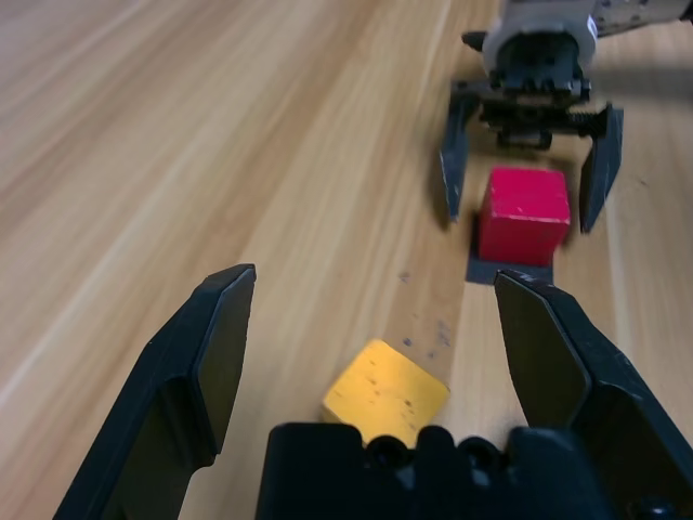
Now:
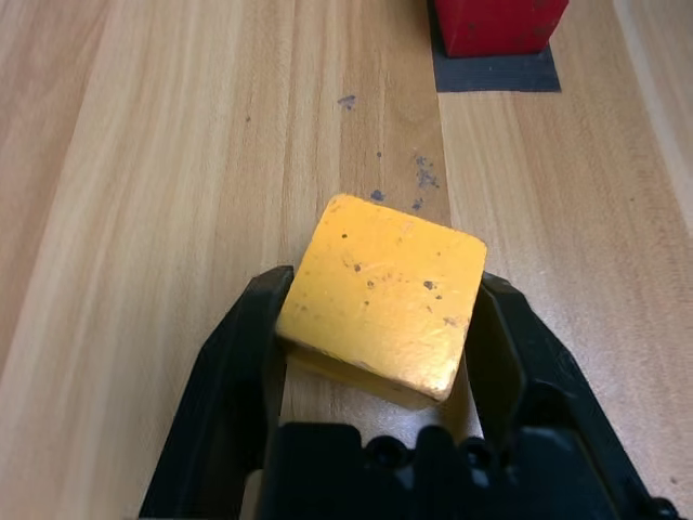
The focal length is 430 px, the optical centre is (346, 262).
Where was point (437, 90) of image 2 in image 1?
[466, 280]
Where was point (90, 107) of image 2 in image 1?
[250, 250]
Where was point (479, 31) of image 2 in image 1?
[498, 248]
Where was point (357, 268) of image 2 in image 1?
[374, 382]
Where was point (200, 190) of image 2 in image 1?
[300, 314]
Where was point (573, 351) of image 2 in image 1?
hidden
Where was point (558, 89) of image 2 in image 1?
hidden
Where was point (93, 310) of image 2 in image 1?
hidden
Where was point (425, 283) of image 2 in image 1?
[406, 401]
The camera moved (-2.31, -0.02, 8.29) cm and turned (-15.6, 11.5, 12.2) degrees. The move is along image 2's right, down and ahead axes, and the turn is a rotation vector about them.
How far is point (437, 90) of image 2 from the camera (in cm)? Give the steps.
Match in image 1: (466, 280)
Lens distortion: small
With the camera's turn undone = (466, 280) rotated by (15.6, -11.5, -12.2) degrees = (368, 146)
Shift in x = 368 - 437 = -69 px
Pixels from centre = 368 - 346 = 22 px
Depth = (focal length · move right - pixels from centre · move ahead) / shift = (430 · (-2.31) - 22 · 8.29) / (-69) = (-993.3 - 182.38) / (-69) = -1175.68 / (-69) = 17.0 cm
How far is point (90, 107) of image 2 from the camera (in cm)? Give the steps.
Match in image 1: (250, 250)
Lens distortion: small
With the camera's turn undone = (250, 250) rotated by (15.6, -11.5, -12.2) degrees = (134, 158)
Shift in y = 158 - 107 = 51 px
Pixels from centre = 158 - 262 = -104 px
Depth = (focal length · move down - pixels from centre · move ahead) / shift = (430 · (-0.02) - (-104) · 8.29) / 51 = (-8.6 - (-862.16)) / 51 = 853.56 / 51 = 16.7 cm
